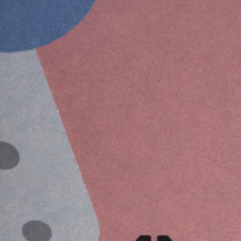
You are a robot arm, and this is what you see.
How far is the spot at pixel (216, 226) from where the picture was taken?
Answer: I'd say 0.182 meters.
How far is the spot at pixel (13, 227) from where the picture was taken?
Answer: I'd say 0.189 meters.
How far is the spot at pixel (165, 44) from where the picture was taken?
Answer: I'd say 0.151 meters.
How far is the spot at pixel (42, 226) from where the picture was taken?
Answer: I'd say 0.188 meters.
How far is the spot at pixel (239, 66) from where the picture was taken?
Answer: I'd say 0.152 meters.
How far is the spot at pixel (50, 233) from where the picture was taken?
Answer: I'd say 0.189 meters.
